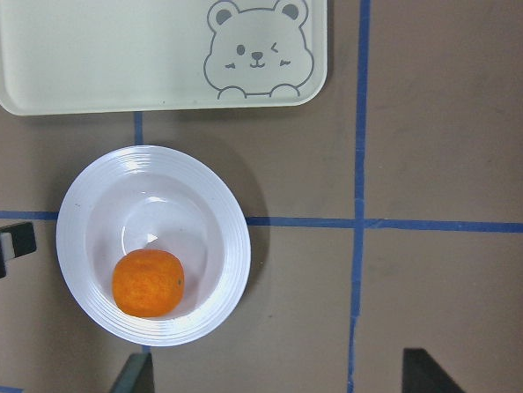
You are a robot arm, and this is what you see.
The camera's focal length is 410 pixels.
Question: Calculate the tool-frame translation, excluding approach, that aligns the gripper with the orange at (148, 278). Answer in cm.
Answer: Left: 11.1 cm, down: 3.3 cm.

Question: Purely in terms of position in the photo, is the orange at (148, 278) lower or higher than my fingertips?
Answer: Higher.

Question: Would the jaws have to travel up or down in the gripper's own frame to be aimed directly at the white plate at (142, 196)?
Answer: Up.

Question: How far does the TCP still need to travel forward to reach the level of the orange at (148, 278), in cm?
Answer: 25.3 cm.

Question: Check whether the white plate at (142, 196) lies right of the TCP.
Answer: No.

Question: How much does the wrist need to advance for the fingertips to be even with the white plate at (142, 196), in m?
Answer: 0.306 m.

